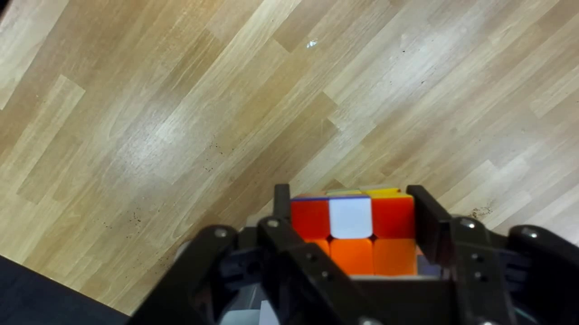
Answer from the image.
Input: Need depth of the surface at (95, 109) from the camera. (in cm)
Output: 35.1 cm
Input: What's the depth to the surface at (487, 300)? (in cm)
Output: 7.6 cm
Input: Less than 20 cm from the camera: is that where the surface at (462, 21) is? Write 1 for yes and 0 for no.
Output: 0
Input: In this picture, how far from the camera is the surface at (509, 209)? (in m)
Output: 0.451 m
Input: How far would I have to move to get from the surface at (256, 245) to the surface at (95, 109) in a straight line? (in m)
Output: 0.315 m
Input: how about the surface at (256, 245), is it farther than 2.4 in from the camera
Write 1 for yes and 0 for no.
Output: 1
